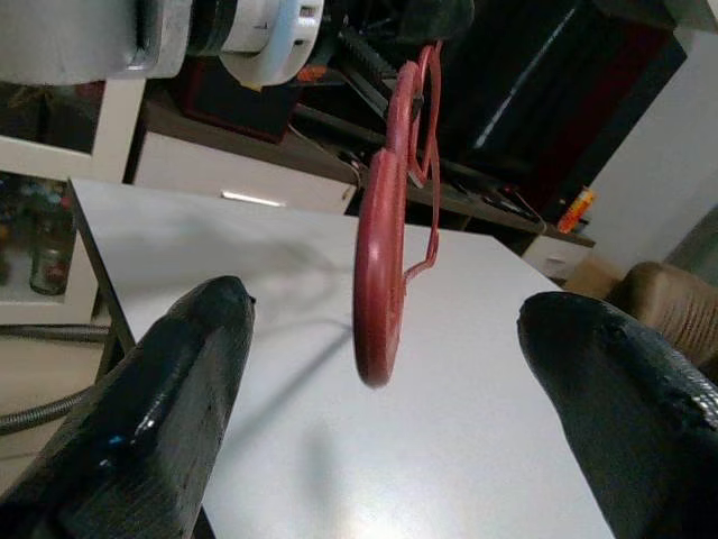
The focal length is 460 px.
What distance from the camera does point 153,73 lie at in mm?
169

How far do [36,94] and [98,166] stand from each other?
156mm

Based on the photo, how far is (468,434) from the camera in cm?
32.0

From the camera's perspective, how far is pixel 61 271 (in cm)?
101.5

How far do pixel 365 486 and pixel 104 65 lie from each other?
22.6 cm

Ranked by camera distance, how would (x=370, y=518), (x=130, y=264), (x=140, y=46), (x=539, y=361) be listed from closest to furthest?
(x=539, y=361)
(x=140, y=46)
(x=370, y=518)
(x=130, y=264)

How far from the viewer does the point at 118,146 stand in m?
0.889

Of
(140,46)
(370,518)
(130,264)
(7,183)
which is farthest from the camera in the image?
(7,183)

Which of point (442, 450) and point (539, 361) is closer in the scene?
point (539, 361)

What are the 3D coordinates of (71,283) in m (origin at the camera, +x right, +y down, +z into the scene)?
(-0.628, 0.035, 0.983)

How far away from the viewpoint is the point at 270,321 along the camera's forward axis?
1.069 ft

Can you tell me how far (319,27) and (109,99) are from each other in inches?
31.76

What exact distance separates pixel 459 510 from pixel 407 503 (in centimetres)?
3.5

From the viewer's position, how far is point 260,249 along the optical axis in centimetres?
41.0

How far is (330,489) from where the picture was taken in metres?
0.234

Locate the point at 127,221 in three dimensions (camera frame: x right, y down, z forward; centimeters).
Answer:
(-18.2, -3.5, 35.3)

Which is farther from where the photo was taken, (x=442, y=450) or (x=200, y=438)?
(x=442, y=450)

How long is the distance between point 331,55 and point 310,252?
0.241m

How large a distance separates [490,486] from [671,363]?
25.5 cm

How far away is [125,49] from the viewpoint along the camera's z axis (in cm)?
15.7

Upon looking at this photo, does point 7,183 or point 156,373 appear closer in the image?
point 156,373

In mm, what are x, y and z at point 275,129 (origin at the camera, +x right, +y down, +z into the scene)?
(-205, -330, 1090)

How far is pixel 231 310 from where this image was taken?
0.085 metres
